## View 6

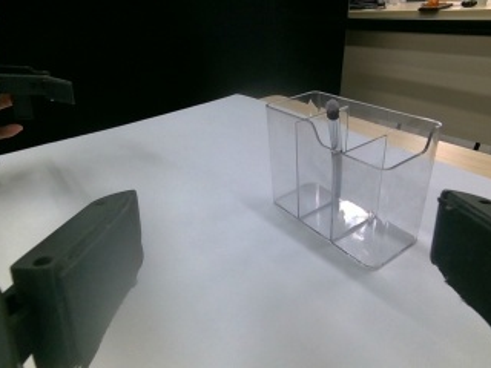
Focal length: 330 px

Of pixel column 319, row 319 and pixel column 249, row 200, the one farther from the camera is pixel column 249, row 200.
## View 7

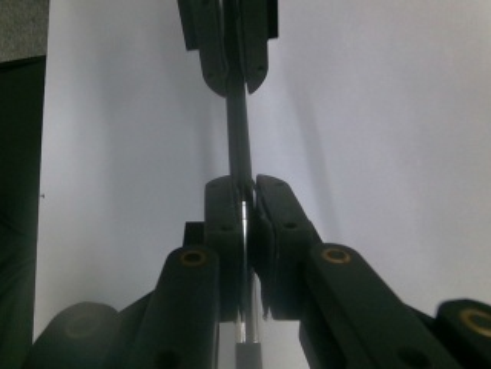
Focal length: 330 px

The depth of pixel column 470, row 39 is 20 cm.
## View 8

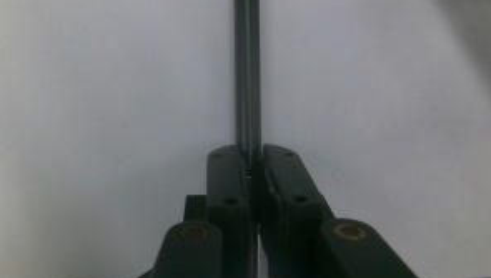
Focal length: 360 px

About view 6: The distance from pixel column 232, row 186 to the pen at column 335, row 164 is 16 cm.
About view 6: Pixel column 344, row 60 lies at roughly 166 cm from the camera.
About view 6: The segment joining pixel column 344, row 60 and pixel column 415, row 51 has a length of 36 cm.
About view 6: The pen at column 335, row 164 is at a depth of 23 cm.
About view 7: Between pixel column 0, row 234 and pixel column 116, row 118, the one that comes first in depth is pixel column 116, row 118.
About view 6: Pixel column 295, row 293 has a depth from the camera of 23 cm.
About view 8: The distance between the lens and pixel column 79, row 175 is 11 cm.
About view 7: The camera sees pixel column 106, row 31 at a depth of 20 cm.
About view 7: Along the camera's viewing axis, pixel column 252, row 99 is 19 cm out.
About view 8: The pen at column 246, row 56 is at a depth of 11 cm.
